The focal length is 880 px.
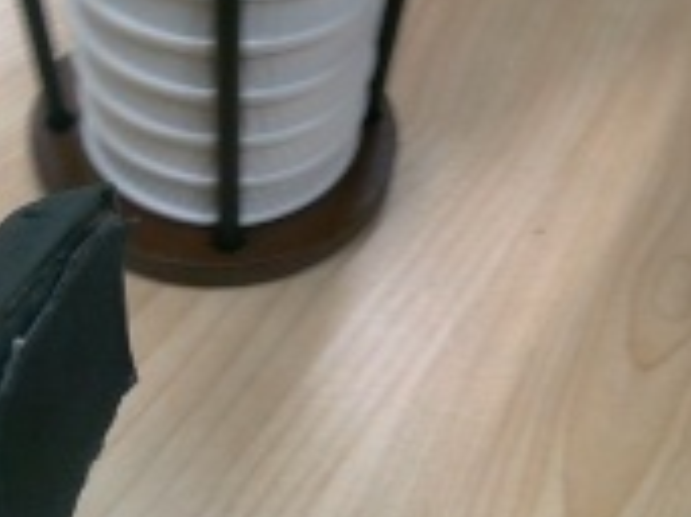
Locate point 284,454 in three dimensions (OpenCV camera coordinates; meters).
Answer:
(-0.014, 0.046, 0.211)

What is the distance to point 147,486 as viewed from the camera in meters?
0.203

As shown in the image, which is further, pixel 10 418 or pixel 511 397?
pixel 511 397

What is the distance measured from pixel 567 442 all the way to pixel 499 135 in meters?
0.107

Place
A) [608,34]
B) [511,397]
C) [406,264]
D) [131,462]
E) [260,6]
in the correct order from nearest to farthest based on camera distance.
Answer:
[260,6] → [131,462] → [511,397] → [406,264] → [608,34]

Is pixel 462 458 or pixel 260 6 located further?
pixel 462 458

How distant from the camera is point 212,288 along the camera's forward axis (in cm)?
23.5

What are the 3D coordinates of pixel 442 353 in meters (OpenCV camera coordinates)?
(0.025, 0.025, 0.233)

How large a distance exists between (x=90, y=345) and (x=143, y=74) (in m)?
0.121

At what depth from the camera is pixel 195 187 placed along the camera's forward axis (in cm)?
22.2

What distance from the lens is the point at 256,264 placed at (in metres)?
0.231

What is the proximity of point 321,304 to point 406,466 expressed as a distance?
49 mm

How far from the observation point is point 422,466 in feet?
0.701

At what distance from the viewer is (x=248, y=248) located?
23.2cm

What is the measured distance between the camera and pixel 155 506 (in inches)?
7.88

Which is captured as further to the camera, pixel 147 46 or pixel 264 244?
pixel 264 244

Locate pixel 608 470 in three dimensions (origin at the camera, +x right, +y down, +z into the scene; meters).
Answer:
(0.064, 0.051, 0.218)

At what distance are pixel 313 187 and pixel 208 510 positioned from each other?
88 mm

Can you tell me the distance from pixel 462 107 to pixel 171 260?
0.117 metres

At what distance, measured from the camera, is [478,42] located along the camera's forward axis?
1.028 feet

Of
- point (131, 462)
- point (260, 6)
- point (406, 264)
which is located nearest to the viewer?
point (260, 6)

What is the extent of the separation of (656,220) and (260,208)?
125 mm

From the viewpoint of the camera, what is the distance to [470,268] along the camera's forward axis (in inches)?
9.87
